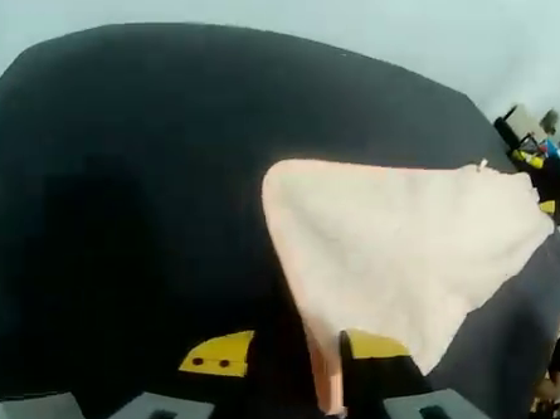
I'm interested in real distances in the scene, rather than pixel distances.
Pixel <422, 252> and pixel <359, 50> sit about 493 mm from each other.
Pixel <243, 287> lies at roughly 138 mm from the camera.
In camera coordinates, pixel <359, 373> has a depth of 74 mm.
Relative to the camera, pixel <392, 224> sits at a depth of 188 mm.
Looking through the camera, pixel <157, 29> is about 282 mm away.
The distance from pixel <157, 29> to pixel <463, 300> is 474 mm.
